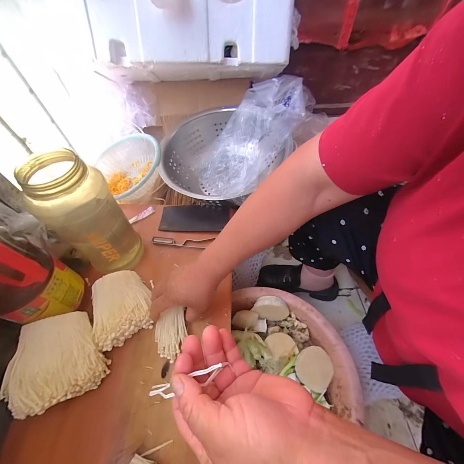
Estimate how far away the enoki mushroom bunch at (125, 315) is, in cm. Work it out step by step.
Edges: (120, 270), (120, 346)
Actual span ≈ 14.3 cm
Span in pixels = 346 - 270 = 76 px
Focal length ≈ 230 px
Distance from the camera = focal length × actual span / span in pixels = 230 × 14.3 / 76 = 43.3 cm
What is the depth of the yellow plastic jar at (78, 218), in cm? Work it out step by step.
Edges: (25, 161), (140, 260)
Actual span ≈ 27.3 cm
Span in pixels = √((140 - 25)² + (260 - 161)²) = 152 px
Distance from the camera = focal length × actual span / span in pixels = 230 × 27.3 / 152 = 41.3 cm
